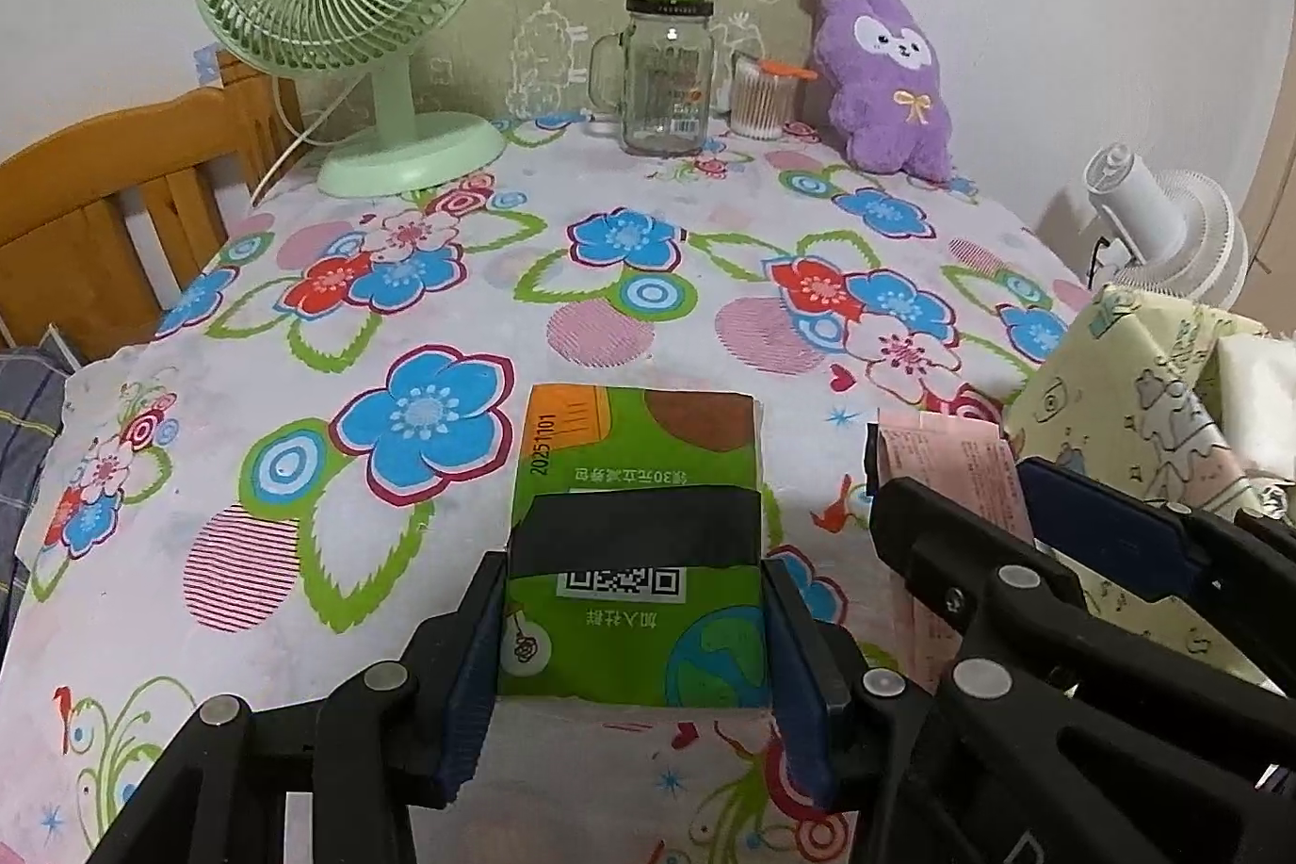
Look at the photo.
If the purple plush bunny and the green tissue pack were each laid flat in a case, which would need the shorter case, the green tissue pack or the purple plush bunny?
The green tissue pack.

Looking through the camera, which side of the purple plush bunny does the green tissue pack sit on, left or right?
Left.

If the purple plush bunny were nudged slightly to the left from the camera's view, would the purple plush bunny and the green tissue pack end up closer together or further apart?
Closer together.

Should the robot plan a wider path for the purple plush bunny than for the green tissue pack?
Yes.

